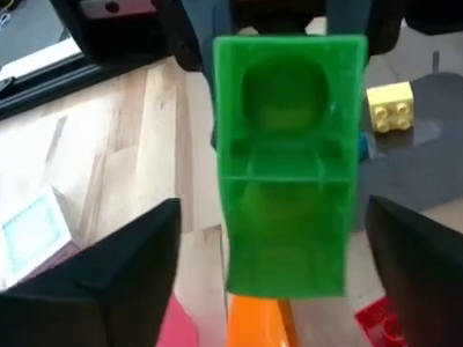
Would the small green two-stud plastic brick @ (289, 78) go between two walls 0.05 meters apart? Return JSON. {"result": true}
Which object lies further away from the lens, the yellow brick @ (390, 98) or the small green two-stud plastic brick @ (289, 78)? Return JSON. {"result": "yellow brick"}
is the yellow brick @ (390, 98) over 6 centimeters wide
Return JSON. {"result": false}
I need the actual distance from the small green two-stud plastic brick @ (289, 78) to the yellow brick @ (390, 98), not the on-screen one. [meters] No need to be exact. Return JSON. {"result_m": 0.22}
